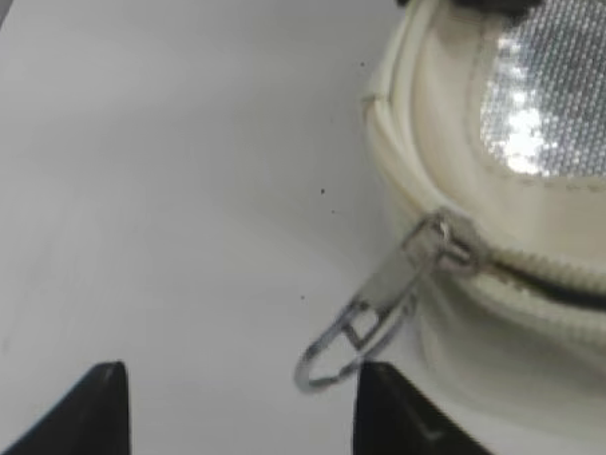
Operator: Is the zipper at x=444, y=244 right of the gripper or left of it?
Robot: Right
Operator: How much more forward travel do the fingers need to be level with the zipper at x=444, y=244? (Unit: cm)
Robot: 0.5 cm
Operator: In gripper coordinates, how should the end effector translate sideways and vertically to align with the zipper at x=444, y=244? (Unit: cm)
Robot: Right: 3.5 cm, up: 3.3 cm
